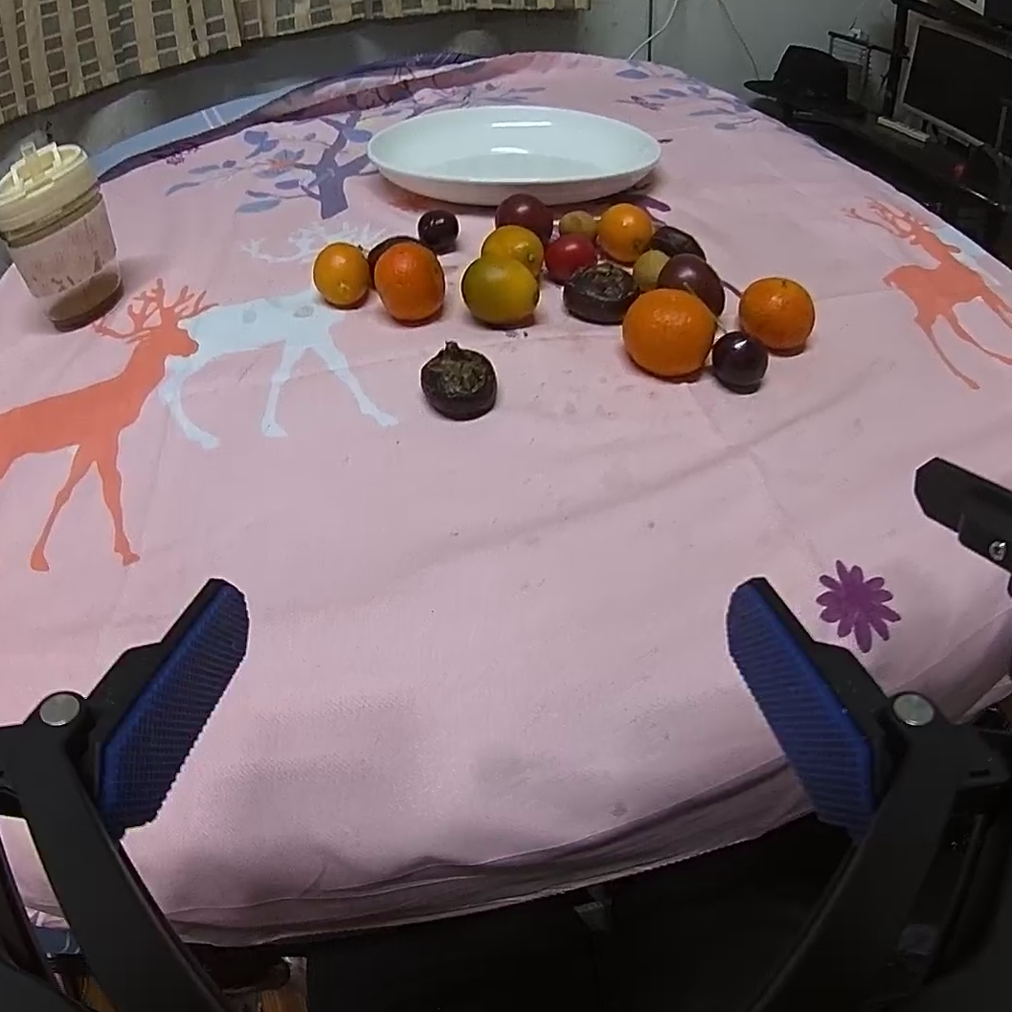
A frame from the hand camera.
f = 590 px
Does the dark rough fruit at (459, 386) come in wider than 0.049 meters?
Answer:
No.
What camera-frame translation would place the dark rough fruit at (459, 386) exactly where the white plate at (475, 157) is (left/right, up/down, forward/back)?
Answer:
Right: 0.002 meters / up: 0.233 meters / forward: 0.260 meters.
